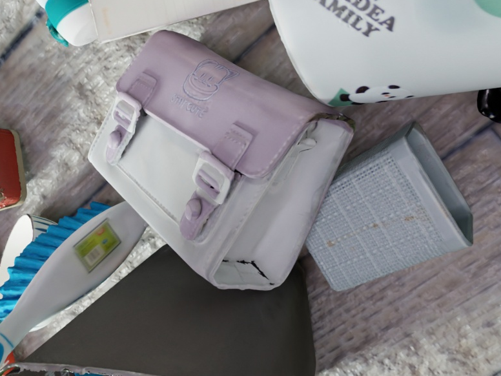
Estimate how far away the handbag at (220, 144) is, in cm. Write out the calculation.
Edge pixels: (107, 114), (316, 218)
Real size ≈ 18.6 cm
Size in pixels = √((316 − 107)² + (218 − 114)²) = 233 px
Focal length ≈ 590 px
Depth = focal length × real size / size in pixels = 590 × 18.6 / 233 = 47.1 cm
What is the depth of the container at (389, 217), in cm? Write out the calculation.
Edge pixels: (315, 261), (451, 177)
Real size ≈ 12.7 cm
Size in pixels = √((451 − 315)² + (261 − 177)²) = 160 px
Depth = focal length × real size / size in pixels = 590 × 12.7 / 160 = 46.8 cm
